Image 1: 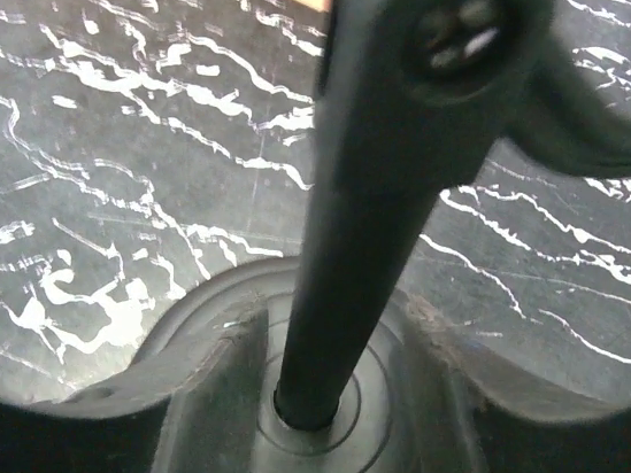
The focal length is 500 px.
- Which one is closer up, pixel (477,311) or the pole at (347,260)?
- the pole at (347,260)
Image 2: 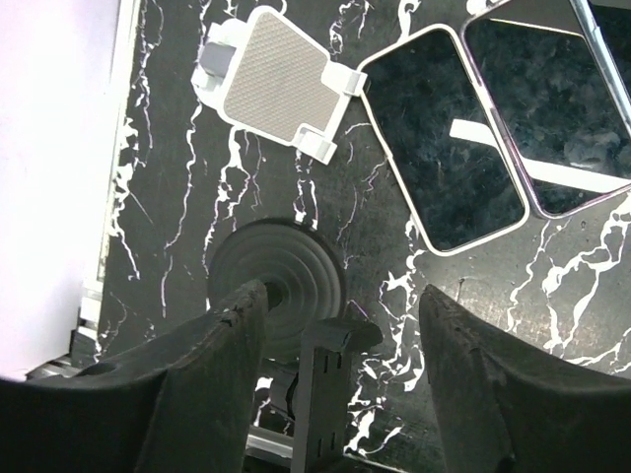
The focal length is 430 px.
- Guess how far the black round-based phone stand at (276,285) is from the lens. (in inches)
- 13.3 in
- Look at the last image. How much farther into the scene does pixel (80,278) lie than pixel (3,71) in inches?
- 3.6 in
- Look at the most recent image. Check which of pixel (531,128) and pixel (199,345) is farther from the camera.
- pixel (531,128)
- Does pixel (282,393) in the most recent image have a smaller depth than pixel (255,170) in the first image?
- no
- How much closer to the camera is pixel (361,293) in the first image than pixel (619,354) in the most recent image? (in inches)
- 8.3 in
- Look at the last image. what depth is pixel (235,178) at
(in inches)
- 13.5 in
